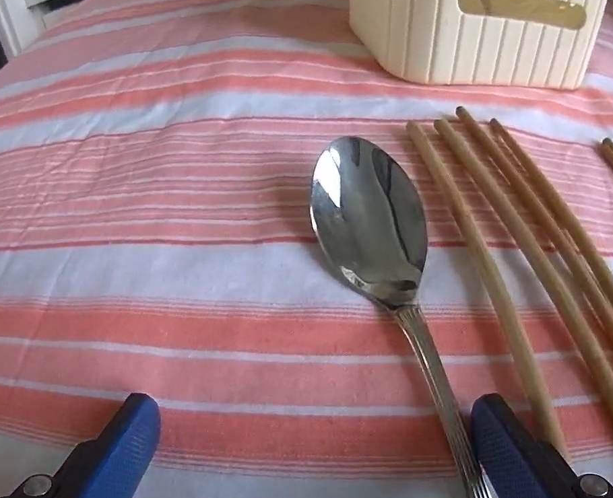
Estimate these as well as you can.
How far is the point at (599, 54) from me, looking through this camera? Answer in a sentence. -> Looking through the camera, the point at (599, 54) is about 11.3 in away.
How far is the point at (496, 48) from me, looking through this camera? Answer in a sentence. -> Looking through the camera, the point at (496, 48) is about 8.4 in away.
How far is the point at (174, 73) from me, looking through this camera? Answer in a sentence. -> Looking through the camera, the point at (174, 73) is about 9.7 in away.
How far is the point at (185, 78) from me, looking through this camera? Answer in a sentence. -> Looking through the camera, the point at (185, 78) is about 9.4 in away.
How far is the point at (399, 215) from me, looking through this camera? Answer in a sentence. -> Looking through the camera, the point at (399, 215) is about 5.6 in away.
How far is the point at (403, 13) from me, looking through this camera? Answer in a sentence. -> Looking through the camera, the point at (403, 13) is about 8.0 in away.
